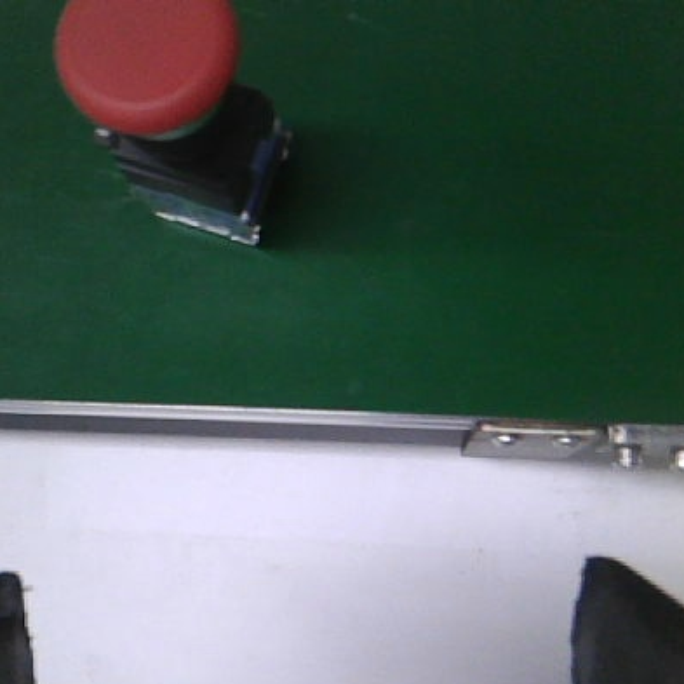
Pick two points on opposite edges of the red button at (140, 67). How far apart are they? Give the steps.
Physical size ≈ 3.3 cm
Endpoints: (58, 67), (235, 67)
Size in the image = 235 − 58 = 177 px
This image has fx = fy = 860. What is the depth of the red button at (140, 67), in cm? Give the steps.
Distance = focal length × physical size / size in the image = 860 × 3.3 / 177 = 16.0 cm
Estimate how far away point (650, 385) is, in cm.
22.3
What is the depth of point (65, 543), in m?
0.302
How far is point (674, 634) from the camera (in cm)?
9.1
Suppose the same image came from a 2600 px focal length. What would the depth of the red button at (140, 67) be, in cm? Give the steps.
Distance = focal length × physical size / size in the image = 2600 × 3.3 / 177 = 48.5 cm
